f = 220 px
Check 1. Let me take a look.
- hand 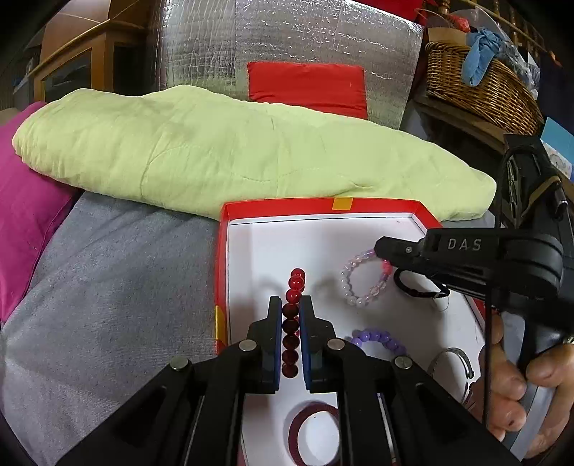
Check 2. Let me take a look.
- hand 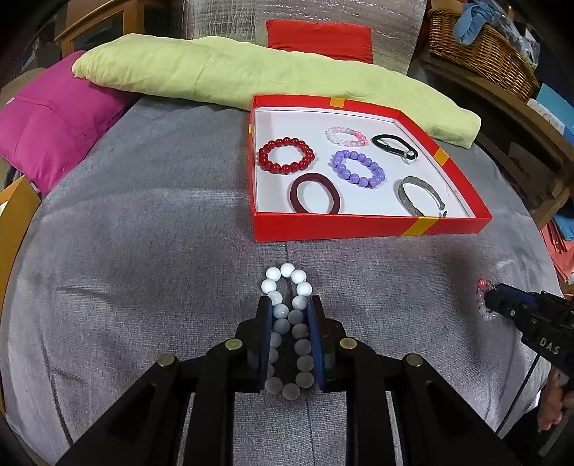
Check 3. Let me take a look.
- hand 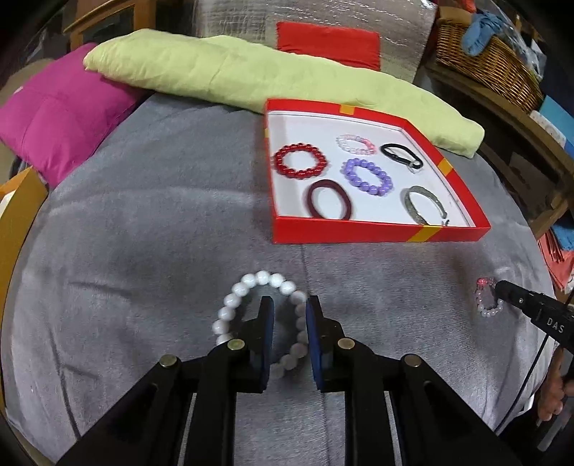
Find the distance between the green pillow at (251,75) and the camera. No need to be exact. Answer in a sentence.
It's about 11 inches away.

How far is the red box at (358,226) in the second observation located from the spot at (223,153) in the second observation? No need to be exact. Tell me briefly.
7 inches

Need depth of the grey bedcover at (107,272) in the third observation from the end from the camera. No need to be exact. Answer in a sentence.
I'd say 7 inches.

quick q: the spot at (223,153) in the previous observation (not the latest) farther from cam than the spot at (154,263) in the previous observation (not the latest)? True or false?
True

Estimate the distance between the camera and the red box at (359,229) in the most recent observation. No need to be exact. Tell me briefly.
Around 6 inches.

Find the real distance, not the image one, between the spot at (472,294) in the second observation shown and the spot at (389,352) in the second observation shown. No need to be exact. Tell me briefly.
About 4 inches apart.

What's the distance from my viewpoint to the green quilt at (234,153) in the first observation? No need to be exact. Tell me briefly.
Approximately 9 inches.

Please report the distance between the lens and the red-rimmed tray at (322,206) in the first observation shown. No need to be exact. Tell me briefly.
10 inches.

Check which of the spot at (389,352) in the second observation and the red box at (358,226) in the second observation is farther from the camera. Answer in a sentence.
The red box at (358,226) in the second observation is the more distant one.

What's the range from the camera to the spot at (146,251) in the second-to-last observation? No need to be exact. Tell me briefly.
Looks like 6 inches.

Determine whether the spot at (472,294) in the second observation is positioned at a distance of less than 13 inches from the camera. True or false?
True

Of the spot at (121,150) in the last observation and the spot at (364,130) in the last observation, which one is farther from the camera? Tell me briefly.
Probably the spot at (364,130) in the last observation.

